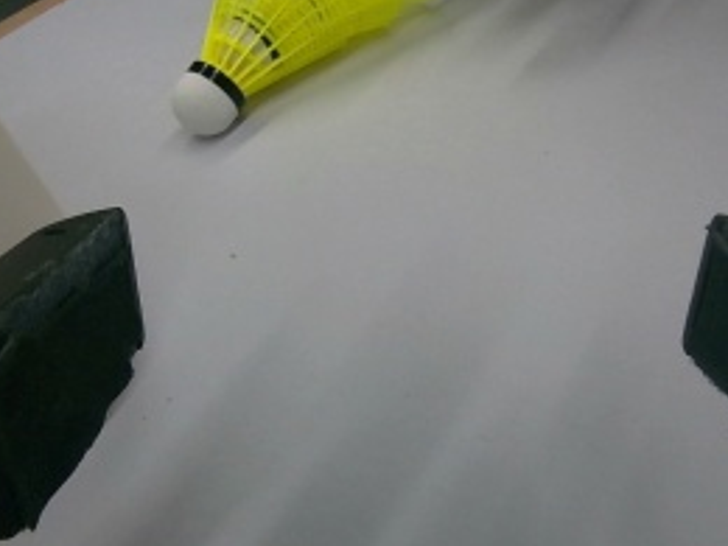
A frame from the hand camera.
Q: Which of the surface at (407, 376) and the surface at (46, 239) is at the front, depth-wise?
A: the surface at (46, 239)
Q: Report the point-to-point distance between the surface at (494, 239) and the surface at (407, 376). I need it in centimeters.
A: about 5.4 cm
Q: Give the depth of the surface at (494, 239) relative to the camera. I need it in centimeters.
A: about 18.8 cm
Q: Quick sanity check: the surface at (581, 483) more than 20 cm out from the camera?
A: no
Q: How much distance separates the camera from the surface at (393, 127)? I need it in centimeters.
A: about 23.9 cm
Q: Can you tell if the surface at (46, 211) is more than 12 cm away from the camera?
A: yes
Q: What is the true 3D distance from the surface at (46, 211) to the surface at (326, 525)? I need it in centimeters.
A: about 10.4 cm
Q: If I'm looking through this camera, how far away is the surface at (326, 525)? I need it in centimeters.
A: about 13.9 cm
